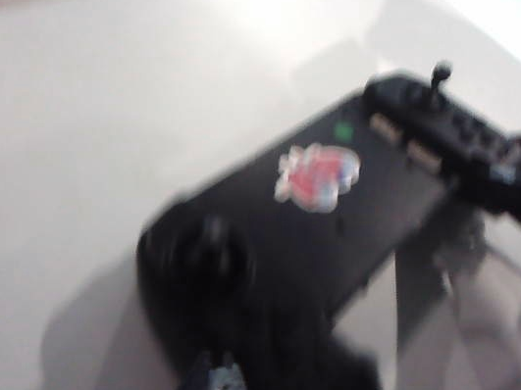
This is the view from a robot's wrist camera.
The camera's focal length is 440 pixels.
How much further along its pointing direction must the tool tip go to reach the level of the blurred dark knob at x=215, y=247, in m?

Around 0.069 meters.

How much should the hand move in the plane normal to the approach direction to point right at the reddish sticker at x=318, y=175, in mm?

38 millimeters to the right, 20 millimeters down.

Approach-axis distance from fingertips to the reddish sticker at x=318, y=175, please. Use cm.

Around 13.1 centimeters.

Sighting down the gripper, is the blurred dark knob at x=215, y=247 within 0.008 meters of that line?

No.

